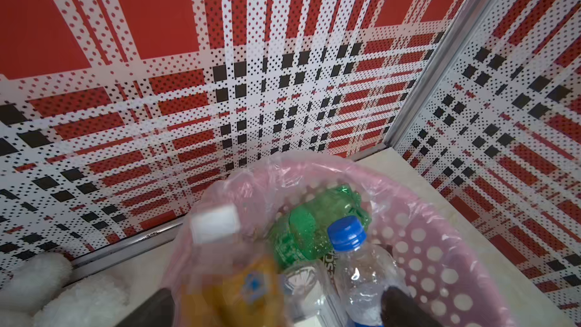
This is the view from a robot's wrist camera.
[request] Going 4.2 cm along the direction the fingers point: short of the plush toy still? (Y/N)
[reply] Y
[request] What would it take, sideways and vertically, for the arm to point at the plush toy?
[reply] Left by 31.8 cm, then down by 19.0 cm
